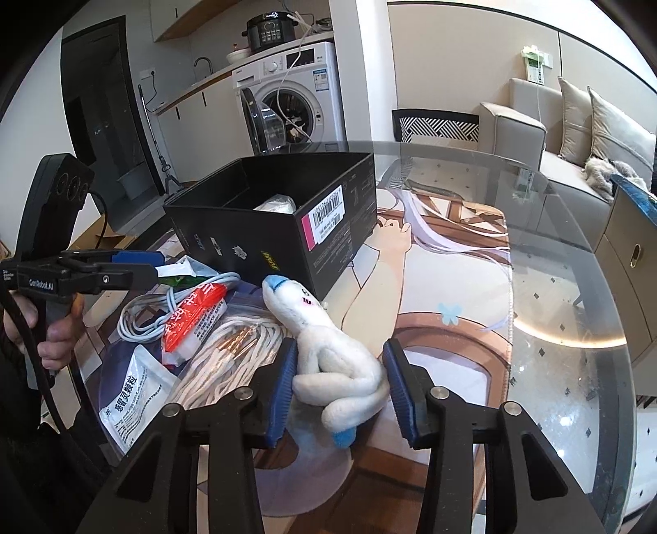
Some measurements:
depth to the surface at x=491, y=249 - 20.3 cm
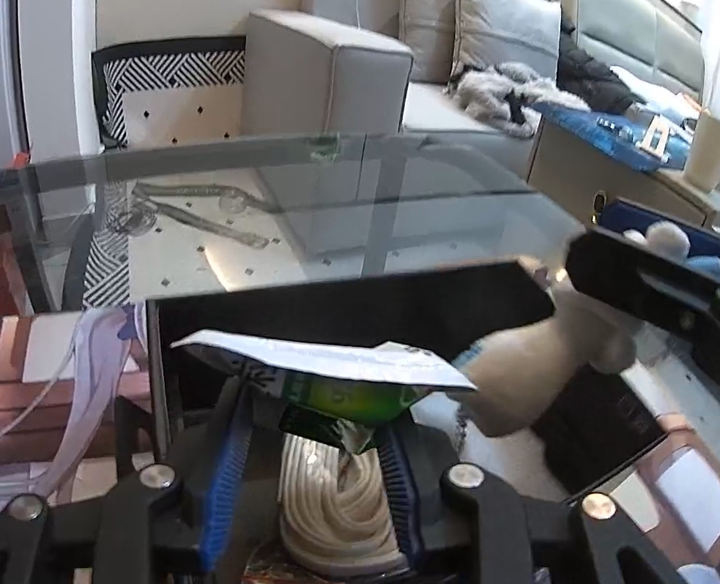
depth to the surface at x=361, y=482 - 16.9 cm
